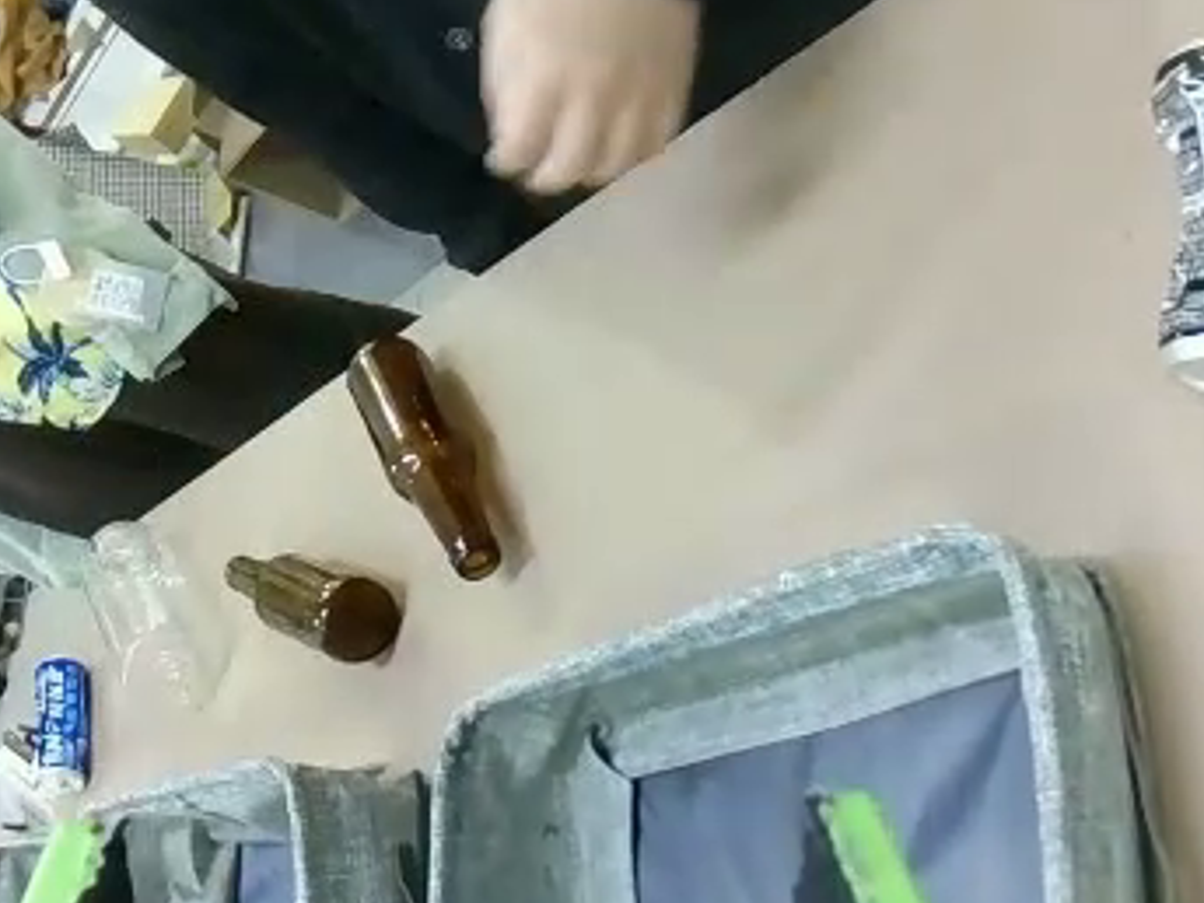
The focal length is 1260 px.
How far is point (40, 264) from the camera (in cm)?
117.1
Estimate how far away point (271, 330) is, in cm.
134.4
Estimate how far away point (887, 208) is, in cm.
51.8
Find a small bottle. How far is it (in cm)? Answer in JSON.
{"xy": [421, 449], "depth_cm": 71.0}
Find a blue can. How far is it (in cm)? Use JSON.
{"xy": [64, 684], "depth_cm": 117.7}
